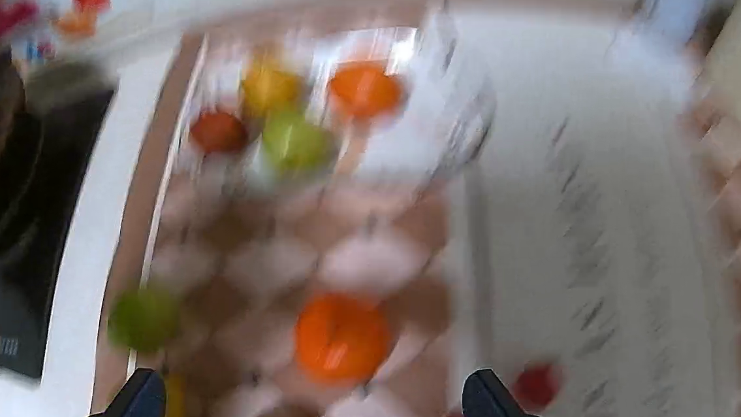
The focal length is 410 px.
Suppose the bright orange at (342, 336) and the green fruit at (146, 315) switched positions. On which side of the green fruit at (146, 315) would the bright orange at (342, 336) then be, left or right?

left

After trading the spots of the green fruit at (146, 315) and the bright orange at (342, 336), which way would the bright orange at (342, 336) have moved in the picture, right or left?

left

